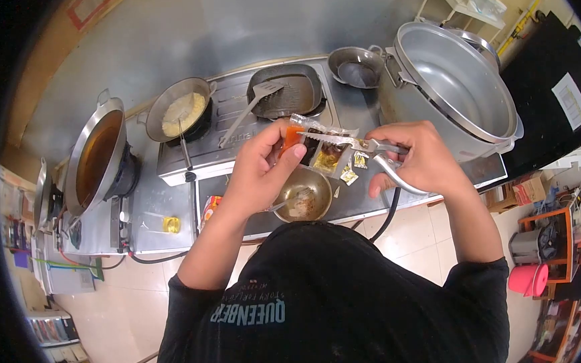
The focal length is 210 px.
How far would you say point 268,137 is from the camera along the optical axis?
23.2 centimetres

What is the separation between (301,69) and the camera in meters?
0.666

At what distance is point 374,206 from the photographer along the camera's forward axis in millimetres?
673

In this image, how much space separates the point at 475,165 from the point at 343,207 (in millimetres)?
676

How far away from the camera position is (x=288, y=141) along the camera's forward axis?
0.231 meters

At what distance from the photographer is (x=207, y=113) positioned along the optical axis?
707mm

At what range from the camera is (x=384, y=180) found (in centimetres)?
22.4

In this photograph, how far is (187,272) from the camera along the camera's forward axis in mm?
293

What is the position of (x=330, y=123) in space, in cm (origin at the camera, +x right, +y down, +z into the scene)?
(13.1, -19.7, 66.5)

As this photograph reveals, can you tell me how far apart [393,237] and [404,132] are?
5.100 feet

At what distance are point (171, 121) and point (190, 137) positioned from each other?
10.4cm

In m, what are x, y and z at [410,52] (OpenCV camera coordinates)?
(0.369, -0.424, 0.485)

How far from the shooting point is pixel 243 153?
236 mm

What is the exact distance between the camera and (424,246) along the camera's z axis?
1.382 metres

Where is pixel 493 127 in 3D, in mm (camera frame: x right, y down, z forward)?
(687, -198, 426)
